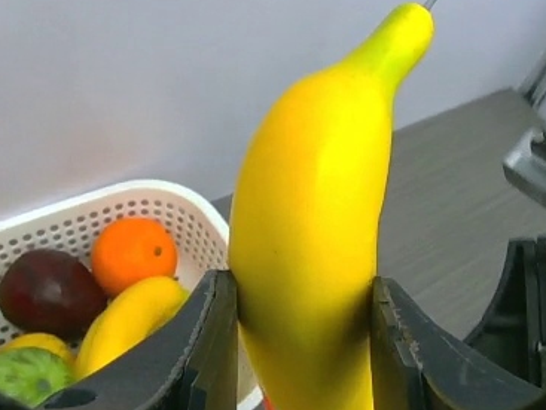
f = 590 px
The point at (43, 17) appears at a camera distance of 379 mm.
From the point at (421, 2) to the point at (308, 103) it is 480 mm.
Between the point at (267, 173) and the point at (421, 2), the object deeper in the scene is the point at (421, 2).
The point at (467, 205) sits 682 mm from the camera.
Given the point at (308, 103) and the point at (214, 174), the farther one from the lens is the point at (214, 174).
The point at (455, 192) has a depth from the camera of 693 mm.
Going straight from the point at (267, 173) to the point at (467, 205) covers 596 mm.
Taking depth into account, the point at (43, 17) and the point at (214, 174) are 266 mm apart.
